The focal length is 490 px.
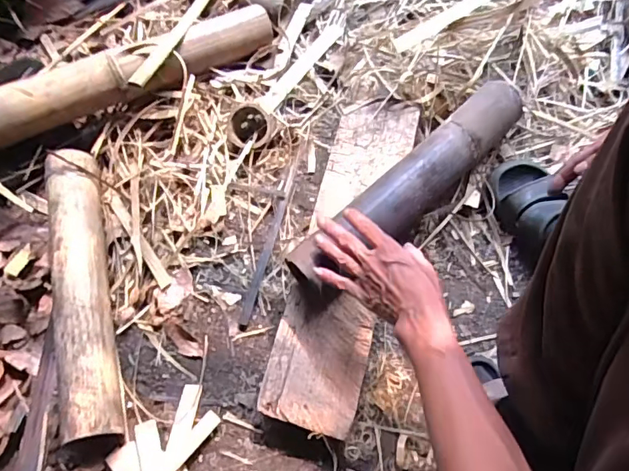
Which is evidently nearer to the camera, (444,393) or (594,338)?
(594,338)

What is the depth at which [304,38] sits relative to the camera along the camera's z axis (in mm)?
924

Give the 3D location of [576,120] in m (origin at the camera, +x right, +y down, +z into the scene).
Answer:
(0.416, -0.182, 0.774)

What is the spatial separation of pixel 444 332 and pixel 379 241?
0.136m

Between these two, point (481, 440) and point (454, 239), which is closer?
point (481, 440)

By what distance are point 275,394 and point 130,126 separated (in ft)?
1.652

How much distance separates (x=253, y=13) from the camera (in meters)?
0.882

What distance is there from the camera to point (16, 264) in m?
0.773

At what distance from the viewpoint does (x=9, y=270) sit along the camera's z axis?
0.769m

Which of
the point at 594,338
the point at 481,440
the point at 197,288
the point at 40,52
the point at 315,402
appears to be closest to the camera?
the point at 594,338

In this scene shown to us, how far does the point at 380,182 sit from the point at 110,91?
0.482m

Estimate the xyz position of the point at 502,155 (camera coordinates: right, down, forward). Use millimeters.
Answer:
(293, -124, 765)

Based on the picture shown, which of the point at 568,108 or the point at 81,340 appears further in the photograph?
the point at 568,108

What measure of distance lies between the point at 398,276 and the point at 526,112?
42.5cm

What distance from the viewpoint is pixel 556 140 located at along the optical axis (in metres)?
0.771

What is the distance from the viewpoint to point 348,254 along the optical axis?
1.799 feet

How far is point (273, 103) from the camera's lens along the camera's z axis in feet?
2.844

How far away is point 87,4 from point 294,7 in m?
0.411

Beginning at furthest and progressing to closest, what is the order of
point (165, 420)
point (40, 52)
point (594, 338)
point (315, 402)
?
point (40, 52) → point (165, 420) → point (315, 402) → point (594, 338)

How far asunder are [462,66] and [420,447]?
57.3cm

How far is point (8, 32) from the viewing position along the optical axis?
98.2cm

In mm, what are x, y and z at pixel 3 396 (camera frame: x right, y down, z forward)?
(-425, 221, 689)

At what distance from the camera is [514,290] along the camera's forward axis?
2.310 feet
